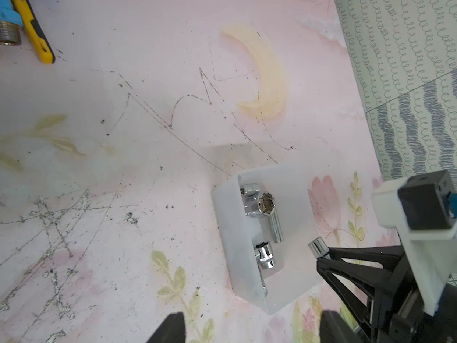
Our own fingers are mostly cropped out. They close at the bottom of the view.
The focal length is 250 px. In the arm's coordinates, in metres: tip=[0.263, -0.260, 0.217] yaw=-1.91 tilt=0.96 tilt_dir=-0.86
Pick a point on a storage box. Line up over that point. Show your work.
Storage box: at (229, 216)
Going straight down, the gripper lands at: (136, 294)
Gap right in the picture ≈ 0.081 m
Gap up in the picture ≈ 0.078 m
Picture right, in the arm's axes = (cos(yaw), sin(yaw)) = (cos(-1.91), sin(-1.91)) = (-0.333, -0.943)
Picture up, in the arm's axes = (-sin(yaw), cos(yaw)) = (0.943, -0.333)
Move = gap right * picture right + gap up * picture up = 0.081 * (-0.333, -0.943) + 0.078 * (0.943, -0.333) = (0.047, -0.102) m
Target = tip + move = (0.263, -0.260) + (0.047, -0.102) = (0.310, -0.362) m
Length of the move = sqrt(0.047^2 + (-0.102)^2) = 0.112 m
Lined up before moving (within 0.02 m)? 0.112 >= 0.02, so no
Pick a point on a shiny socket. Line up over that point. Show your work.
Shiny socket: at (316, 247)
Going straight down, the gripper lands at: (136, 294)
Gap right in the picture ≈ 0.162 m
Gap up in the picture ≈ 0.046 m
Picture right, in the arm's axes = (cos(yaw), sin(yaw)) = (cos(-1.91), sin(-1.91)) = (-0.333, -0.943)
Picture up, in the arm's axes = (-sin(yaw), cos(yaw)) = (0.943, -0.333)
Move = gap right * picture right + gap up * picture up = 0.162 * (-0.333, -0.943) + 0.046 * (0.943, -0.333) = (-0.011, -0.168) m
Target = tip + move = (0.263, -0.260) + (-0.011, -0.168) = (0.252, -0.428) m
Length of the move = sqrt((-0.011)^2 + (-0.168)^2) = 0.168 m
Lined up before moving (within 0.02 m)? 0.168 >= 0.02, so no
